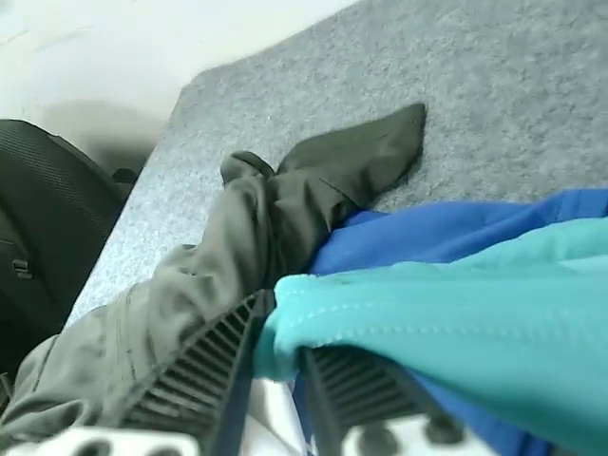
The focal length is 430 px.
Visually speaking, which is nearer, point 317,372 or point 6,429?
point 317,372

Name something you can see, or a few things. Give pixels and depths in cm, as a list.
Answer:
- olive shirt (285,203): 26.1 cm

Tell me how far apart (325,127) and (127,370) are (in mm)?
219

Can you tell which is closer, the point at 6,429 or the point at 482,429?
the point at 482,429

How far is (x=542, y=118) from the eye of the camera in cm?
22.9

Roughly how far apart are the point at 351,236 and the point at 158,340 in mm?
116

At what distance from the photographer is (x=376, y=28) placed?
0.375 meters

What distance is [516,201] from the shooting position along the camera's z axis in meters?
0.212

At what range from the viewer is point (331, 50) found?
1.313 feet

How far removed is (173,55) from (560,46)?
441 mm

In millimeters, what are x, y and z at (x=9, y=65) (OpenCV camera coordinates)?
(-421, -236, 613)

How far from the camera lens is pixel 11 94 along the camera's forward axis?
0.667 metres

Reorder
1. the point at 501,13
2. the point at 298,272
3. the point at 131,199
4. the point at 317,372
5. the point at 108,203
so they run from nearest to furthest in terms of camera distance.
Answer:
the point at 317,372 < the point at 298,272 < the point at 501,13 < the point at 131,199 < the point at 108,203

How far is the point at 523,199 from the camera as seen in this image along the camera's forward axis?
0.211 meters

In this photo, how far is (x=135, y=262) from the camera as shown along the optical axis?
1.324ft

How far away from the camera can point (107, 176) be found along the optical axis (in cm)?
57.5

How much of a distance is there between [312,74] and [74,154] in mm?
345

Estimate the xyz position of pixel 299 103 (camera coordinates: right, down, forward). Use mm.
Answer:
(-3, -112, 381)
